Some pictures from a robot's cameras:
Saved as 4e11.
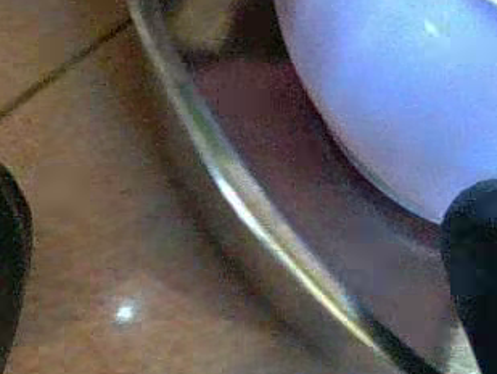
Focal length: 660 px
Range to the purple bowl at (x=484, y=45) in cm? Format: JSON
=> {"estimate_cm": 9.5}
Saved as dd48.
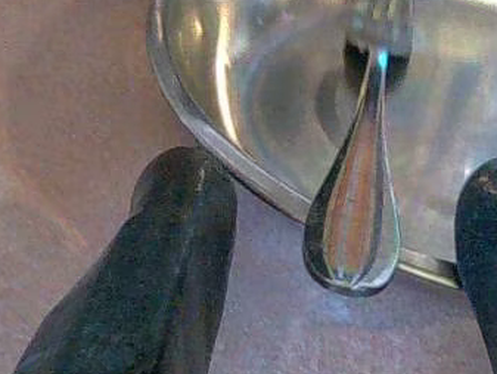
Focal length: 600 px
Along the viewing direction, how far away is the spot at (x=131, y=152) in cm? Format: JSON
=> {"estimate_cm": 17.0}
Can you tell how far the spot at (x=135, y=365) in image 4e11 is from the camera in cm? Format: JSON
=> {"estimate_cm": 10.8}
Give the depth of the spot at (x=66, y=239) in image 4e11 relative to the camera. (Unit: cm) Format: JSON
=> {"estimate_cm": 11.4}
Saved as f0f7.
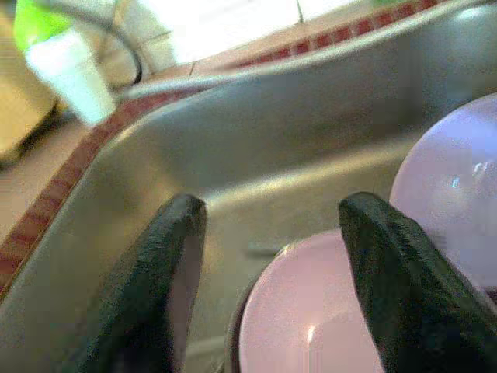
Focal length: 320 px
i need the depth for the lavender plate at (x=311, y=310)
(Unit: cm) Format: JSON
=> {"estimate_cm": 23.7}
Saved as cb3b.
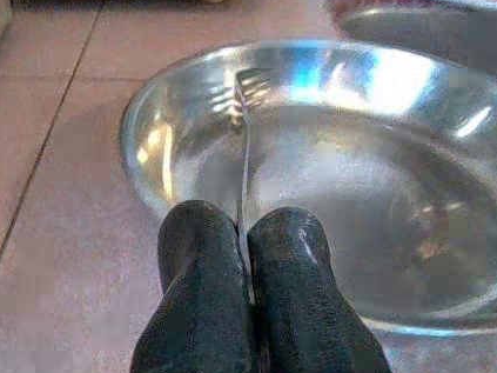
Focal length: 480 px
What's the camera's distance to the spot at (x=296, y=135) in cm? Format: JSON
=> {"estimate_cm": 24.7}
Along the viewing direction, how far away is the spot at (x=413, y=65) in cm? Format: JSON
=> {"estimate_cm": 25.6}
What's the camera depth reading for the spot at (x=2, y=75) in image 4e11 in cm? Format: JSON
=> {"estimate_cm": 12.8}
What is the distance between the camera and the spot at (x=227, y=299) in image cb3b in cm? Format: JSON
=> {"estimate_cm": 6.9}
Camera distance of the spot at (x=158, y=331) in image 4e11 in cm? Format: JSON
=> {"estimate_cm": 11.3}
